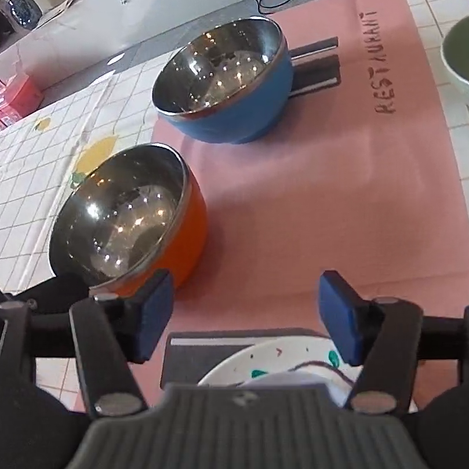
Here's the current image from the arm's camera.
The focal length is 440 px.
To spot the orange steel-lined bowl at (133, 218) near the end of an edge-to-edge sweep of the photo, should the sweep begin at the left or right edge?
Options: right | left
right
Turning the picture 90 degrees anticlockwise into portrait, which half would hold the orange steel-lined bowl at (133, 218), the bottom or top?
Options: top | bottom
bottom
